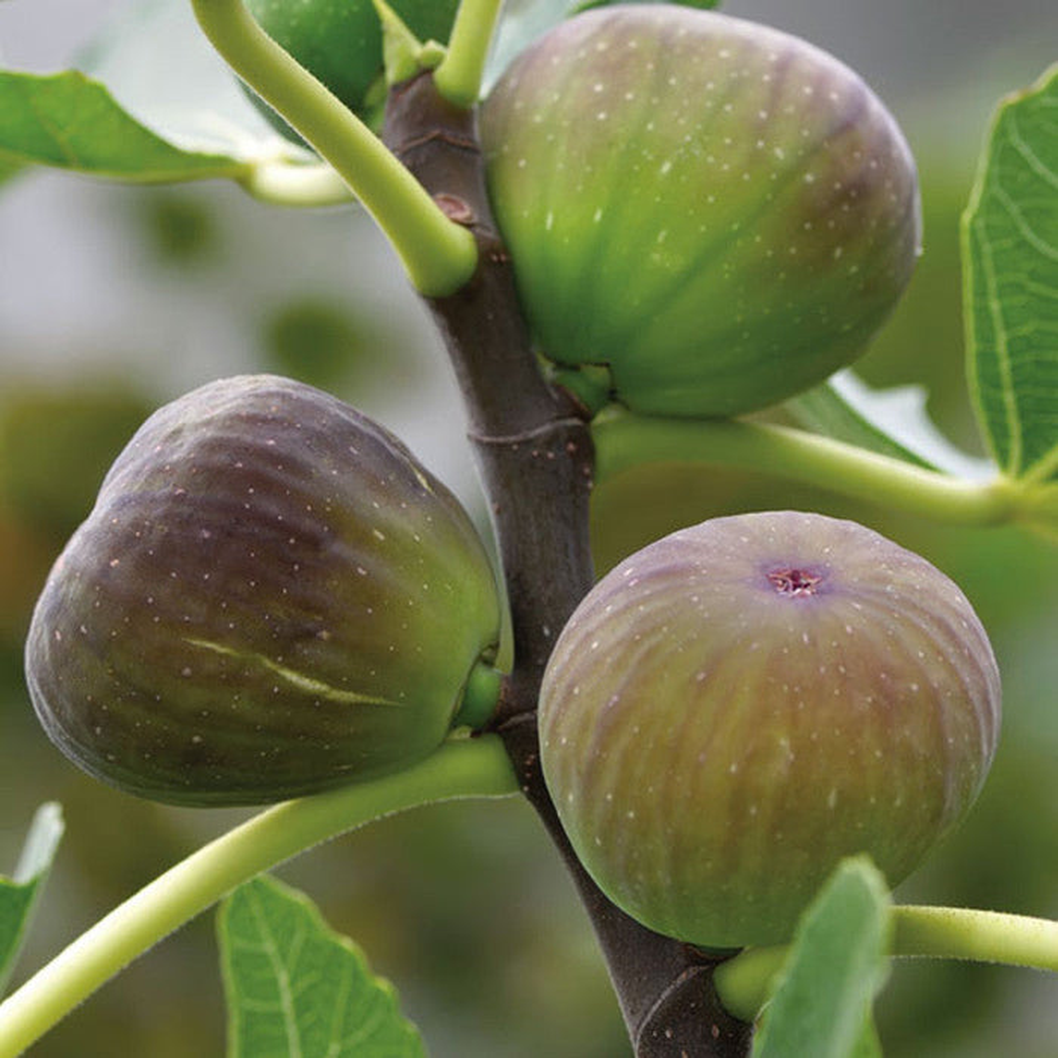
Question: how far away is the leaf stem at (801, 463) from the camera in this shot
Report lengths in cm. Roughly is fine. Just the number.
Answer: 32

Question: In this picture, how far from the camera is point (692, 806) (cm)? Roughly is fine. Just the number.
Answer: 26

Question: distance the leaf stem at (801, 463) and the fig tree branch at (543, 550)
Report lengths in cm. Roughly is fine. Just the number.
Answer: 4

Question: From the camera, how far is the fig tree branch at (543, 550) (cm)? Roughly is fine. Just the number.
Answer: 30

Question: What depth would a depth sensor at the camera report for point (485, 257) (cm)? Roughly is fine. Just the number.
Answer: 31

